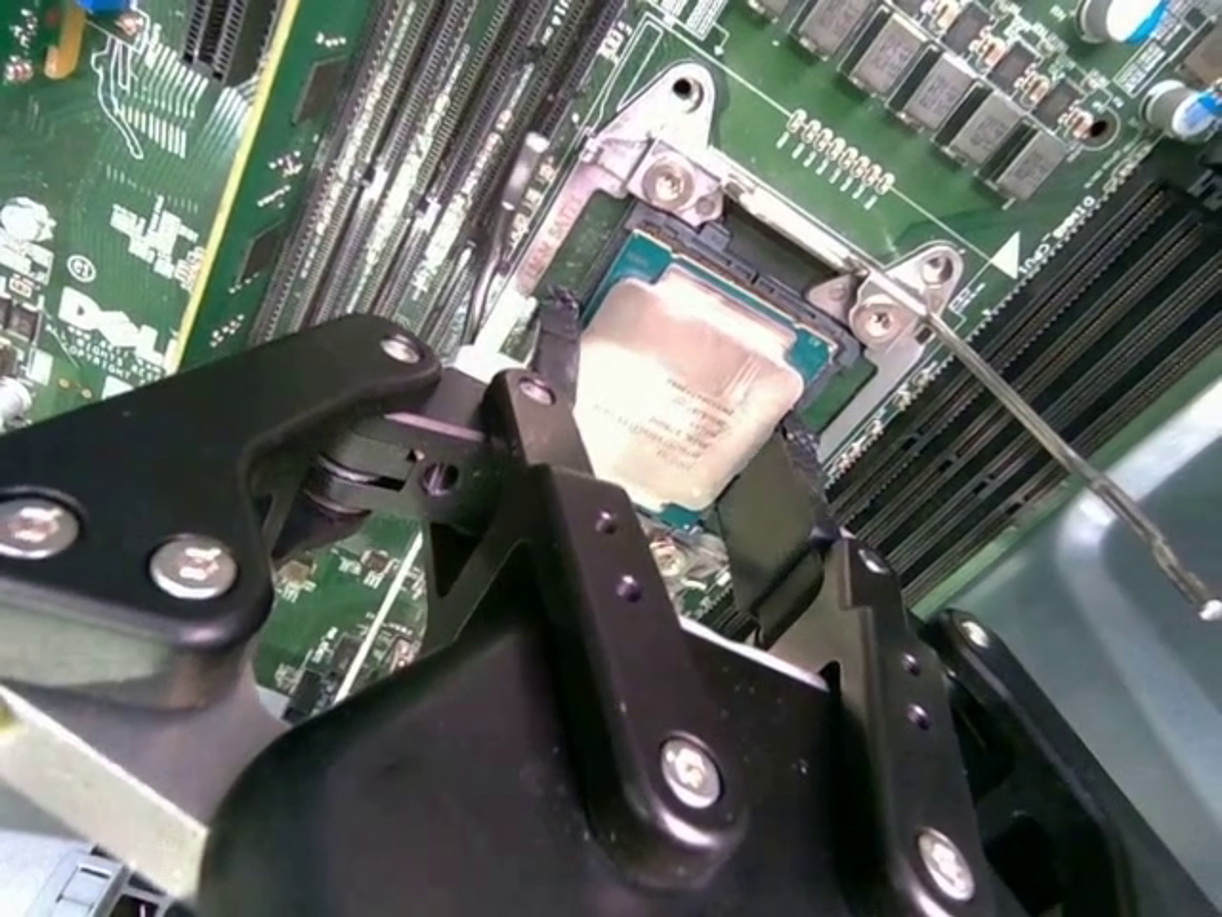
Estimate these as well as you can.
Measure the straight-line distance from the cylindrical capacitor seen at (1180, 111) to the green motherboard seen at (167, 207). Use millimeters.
172
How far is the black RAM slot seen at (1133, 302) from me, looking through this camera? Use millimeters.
138
